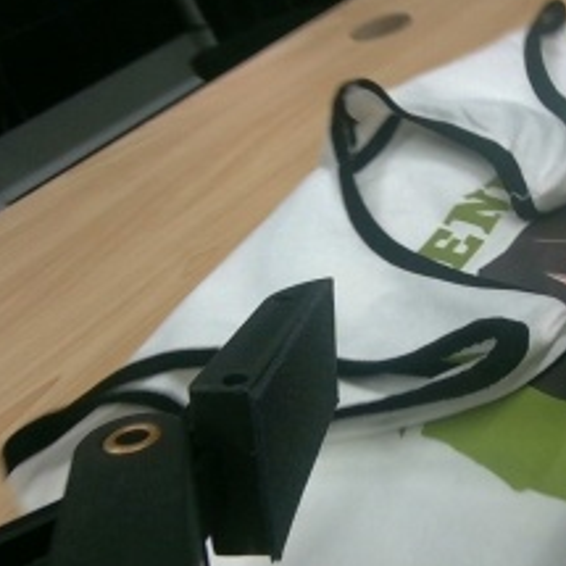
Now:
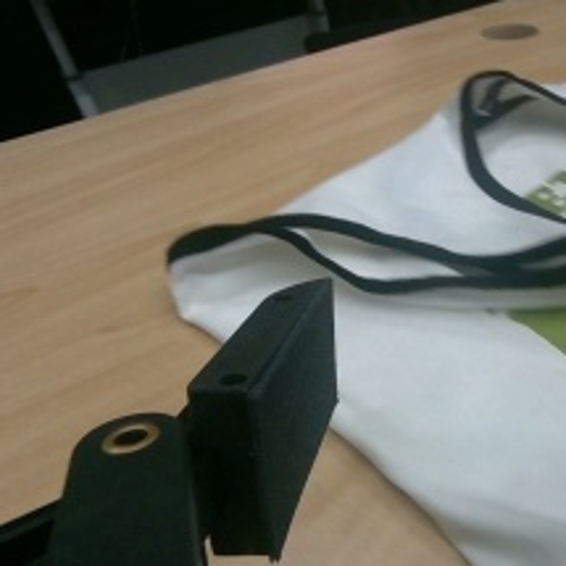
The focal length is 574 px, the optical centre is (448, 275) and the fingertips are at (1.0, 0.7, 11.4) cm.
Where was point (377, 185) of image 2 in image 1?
[251, 279]
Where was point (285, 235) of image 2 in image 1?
[136, 397]
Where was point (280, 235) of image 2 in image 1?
[130, 400]
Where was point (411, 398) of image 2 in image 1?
out of view
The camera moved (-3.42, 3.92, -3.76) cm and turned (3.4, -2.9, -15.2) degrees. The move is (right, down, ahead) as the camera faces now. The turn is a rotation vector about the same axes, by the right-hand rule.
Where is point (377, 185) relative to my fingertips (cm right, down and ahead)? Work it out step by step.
In image 1: (251, 279)
Lens distortion: small
Without the rotation = (251, 279) rotated by (-3.4, 2.9, 15.2) degrees = (284, 265)
Disparity in x = 284 − 377 = -93 px
Pixels from centre = 284 − 448 = -164 px
Depth = (focal length × move right − pixels from centre × move ahead) ÷ disparity = (574 × (-3.42) − (-164) × (-3.76)) ÷ (-93) = (-1963.08 − 616.64) ÷ (-93) = -2579.72 ÷ (-93) = 27.7 cm
Right of the camera = (x − centre x) × depth ÷ focal length = (377 − 448) × 27.7 ÷ 574 = -3.4 cm
Down from the camera = (y − centre y) × depth ÷ focal length = (185 − 275) × 27.7 ÷ 574 = -4.3 cm
From the fingertips = (right, down, depth) − fingertips = (-3.4, -4.3, 27.7) − (1.0, 0.7, 11.4) = (-4.4, -5.0, 16.3) cm
Would closing now pinch that exact spot? no
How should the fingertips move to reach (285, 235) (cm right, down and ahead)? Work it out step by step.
In image 1: (136, 397)
Lens distortion: small
Without the rotation = (136, 397) rotated by (-3.4, 2.9, 15.2) degrees = (145, 347)
Disparity in x = 145 − 285 = -140 px
Pixels from centre = 145 − 448 = -303 px
Depth = (focal length × move right − pixels from centre × move ahead) ÷ disparity = (574 × (-3.42) − (-303) × (-3.76)) ÷ (-140) = (-1963.08 − 1139.28) ÷ (-140) = -3102.36 ÷ (-140) = 22.2 cm
Right of the camera = (x − centre x) × depth ÷ focal length = (285 − 448) × 22.2 ÷ 574 = -6.3 cm
Down from the camera = (y − centre y) × depth ÷ focal length = (235 − 275) × 22.2 ÷ 574 = -1.5 cm
From the fingertips = (right, down, depth) − fingertips = (-6.3, -1.5, 22.2) − (1.0, 0.7, 11.4) = (-7.3, -2.2, 10.8) cm
Would closing now pinch that exact spot? no
